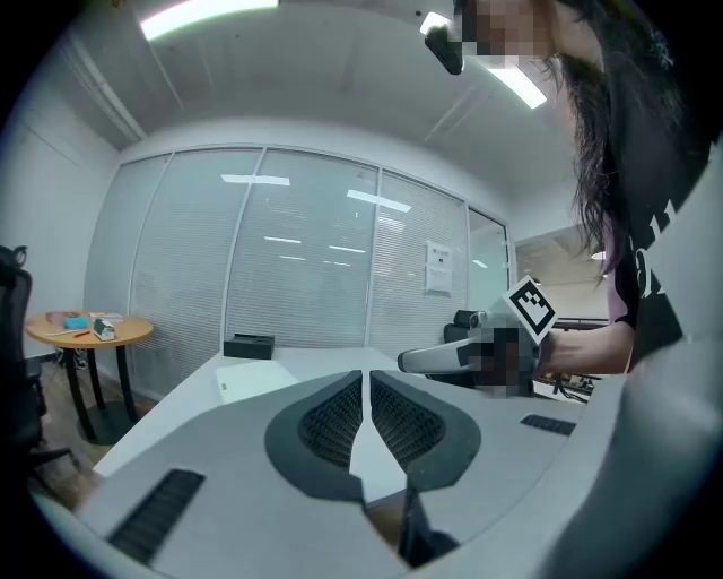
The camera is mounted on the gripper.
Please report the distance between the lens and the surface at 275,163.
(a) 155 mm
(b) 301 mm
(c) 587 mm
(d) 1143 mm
d

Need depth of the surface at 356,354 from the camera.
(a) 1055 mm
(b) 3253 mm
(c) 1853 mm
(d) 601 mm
a

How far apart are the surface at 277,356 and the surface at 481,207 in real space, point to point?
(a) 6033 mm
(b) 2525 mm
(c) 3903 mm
b

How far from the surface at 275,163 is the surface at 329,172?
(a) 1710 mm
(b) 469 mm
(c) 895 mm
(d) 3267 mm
b

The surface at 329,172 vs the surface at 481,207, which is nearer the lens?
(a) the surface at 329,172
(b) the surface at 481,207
a

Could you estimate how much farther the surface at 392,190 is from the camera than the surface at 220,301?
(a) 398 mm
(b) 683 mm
a

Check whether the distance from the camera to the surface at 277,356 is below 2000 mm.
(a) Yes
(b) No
a

